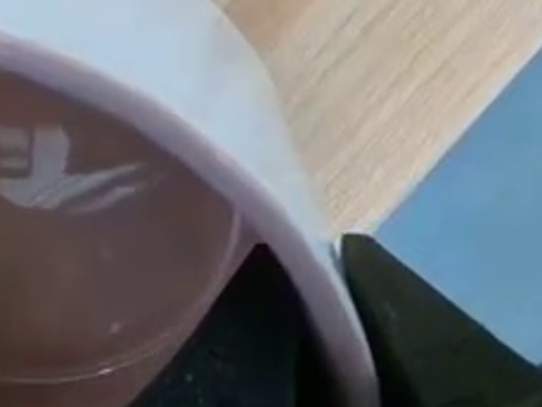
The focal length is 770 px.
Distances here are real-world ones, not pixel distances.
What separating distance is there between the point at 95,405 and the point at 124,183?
4.5 cm

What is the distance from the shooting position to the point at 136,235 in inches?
6.11

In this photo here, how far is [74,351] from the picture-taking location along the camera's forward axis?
16.0 centimetres

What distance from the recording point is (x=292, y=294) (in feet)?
0.277

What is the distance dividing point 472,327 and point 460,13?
0.090m

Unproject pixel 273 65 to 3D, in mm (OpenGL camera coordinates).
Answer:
(0, 27, -148)

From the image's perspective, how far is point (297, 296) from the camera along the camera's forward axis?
8.4 centimetres

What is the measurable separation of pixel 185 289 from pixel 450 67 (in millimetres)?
71

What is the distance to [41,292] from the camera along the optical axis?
15.5 centimetres

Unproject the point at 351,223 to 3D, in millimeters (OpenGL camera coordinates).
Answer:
(17, -4, -168)

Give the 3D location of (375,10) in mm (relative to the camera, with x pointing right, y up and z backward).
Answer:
(20, 37, -148)

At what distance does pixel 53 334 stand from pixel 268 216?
10.3 centimetres

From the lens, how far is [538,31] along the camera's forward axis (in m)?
0.158

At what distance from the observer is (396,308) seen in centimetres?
8.3

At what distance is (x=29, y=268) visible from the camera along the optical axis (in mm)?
154

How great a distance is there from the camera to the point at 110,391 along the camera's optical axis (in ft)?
0.513
